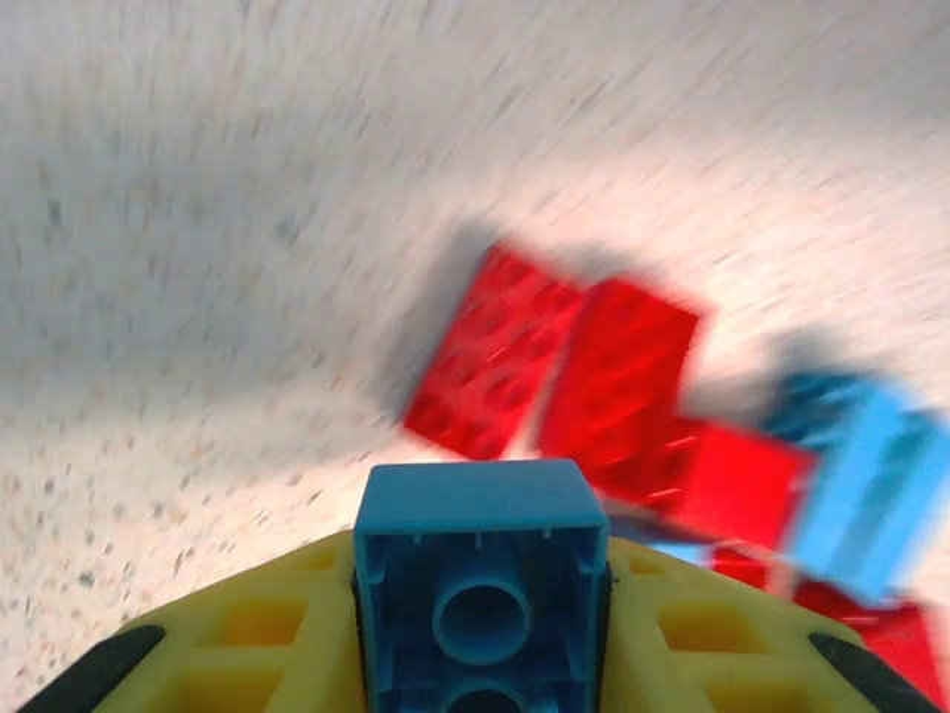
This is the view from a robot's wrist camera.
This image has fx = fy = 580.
how long is the red lego at (490, 367)
Use inches. Reply in plain English. Answer: The estimated length of the red lego at (490, 367) is 2.4 inches.
If I drew a straight line from the small square red plastic brick at (734, 483) to the red lego at (490, 367), how long would it be in inches? Reply in plain English. Answer: Straight-line distance, the small square red plastic brick at (734, 483) to the red lego at (490, 367): 3.1 inches.
Checking: how far is the blue brick at (483, 575) from my camera right now in inches? Reply in plain English. Answer: The camera is separated from the blue brick at (483, 575) by 2.9 inches.
How wide is the red lego at (490, 367) from the gripper's point of view in inches? Reply in plain English. Answer: The width of the red lego at (490, 367) is 1.2 inches.
